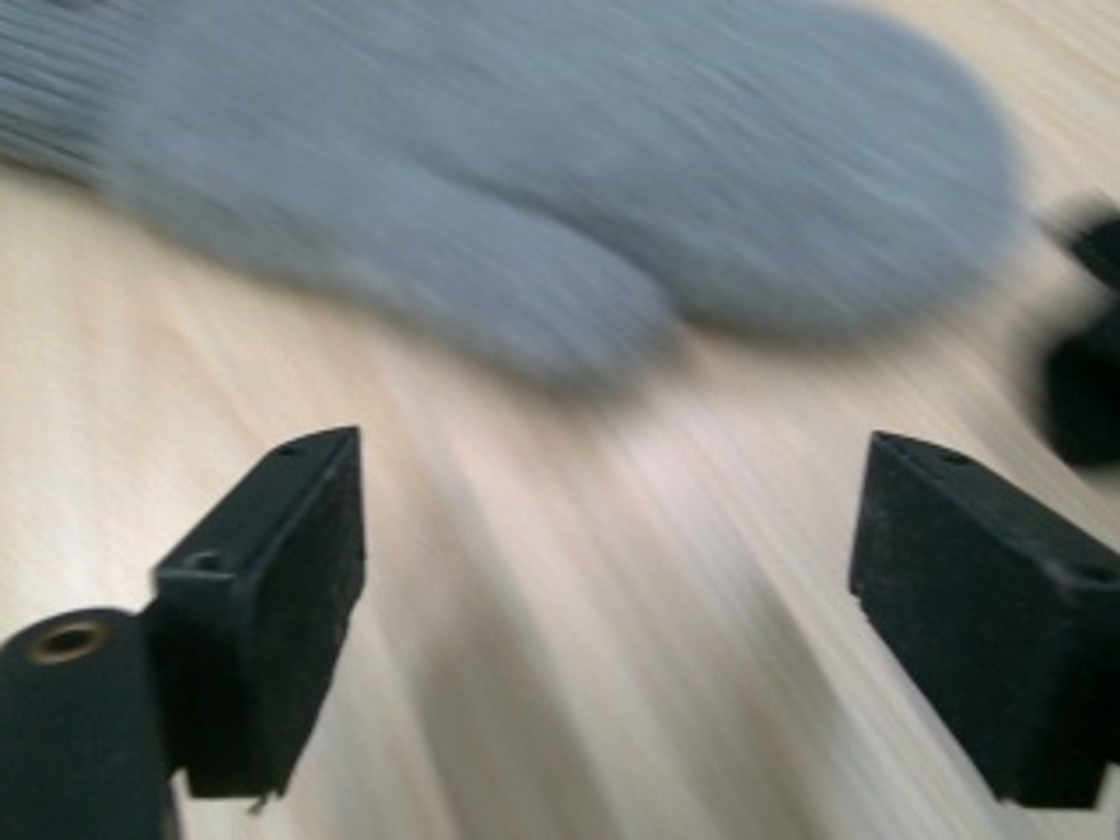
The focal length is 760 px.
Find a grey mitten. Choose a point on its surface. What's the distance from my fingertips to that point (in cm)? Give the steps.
Where the fingertips would meet: at (594, 463), depth ≈ 11.2 cm
Grey mitten: at (547, 169), depth ≈ 13.5 cm
Forward = object depth - fingertip depth = 13.5 - 11.2 = 2.3 cm
Right of the fingertips ≈ -0.6 cm
Down from the fingertips ≈ -5.1 cm
Straight-line distance = √(forward² + right² + down²) = √(2.3² + (-0.6)² + (-5.1)²) = 5.6 cm
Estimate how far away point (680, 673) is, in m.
0.116
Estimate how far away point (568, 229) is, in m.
0.136
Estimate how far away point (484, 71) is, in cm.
14.5
